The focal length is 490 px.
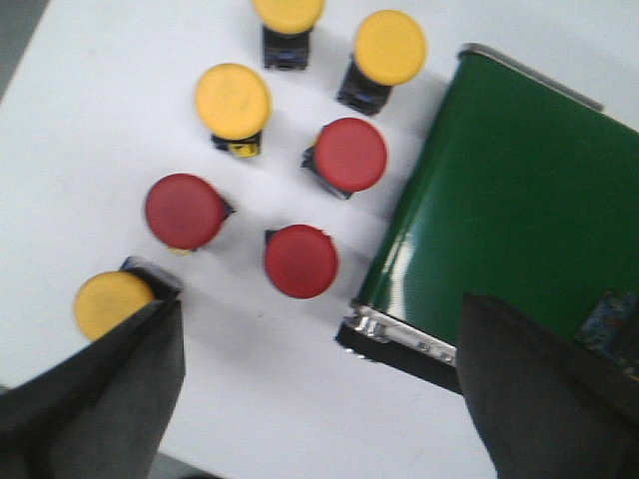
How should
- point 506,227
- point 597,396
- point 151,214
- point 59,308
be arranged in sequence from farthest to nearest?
1. point 59,308
2. point 506,227
3. point 151,214
4. point 597,396

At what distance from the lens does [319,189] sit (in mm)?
322

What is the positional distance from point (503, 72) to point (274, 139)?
0.142m

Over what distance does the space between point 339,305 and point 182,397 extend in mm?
116

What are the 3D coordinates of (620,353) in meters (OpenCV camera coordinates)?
(0.152, 0.069, 0.249)

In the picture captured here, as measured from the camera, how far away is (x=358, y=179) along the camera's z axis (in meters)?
0.250

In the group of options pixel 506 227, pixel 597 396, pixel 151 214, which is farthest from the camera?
pixel 506 227

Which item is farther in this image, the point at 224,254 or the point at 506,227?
the point at 224,254

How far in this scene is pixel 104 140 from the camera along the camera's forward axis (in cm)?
31.0

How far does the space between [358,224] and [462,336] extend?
8.13 inches

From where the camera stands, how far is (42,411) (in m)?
0.064

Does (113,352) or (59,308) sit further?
(59,308)

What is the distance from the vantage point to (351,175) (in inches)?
9.82

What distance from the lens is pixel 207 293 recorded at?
0.316 metres

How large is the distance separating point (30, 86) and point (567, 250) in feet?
1.085

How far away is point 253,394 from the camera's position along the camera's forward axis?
319 mm

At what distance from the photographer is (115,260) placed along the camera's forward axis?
0.311 m

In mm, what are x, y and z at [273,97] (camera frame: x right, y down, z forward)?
(-31, -78, 320)

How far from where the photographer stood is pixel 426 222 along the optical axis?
0.851 feet

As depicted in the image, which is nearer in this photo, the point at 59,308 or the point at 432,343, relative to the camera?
the point at 432,343

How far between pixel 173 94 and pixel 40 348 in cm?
17.9

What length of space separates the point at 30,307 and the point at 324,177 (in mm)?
205

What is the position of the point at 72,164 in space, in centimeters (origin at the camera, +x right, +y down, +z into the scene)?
(-15.5, -3.3, 30.8)
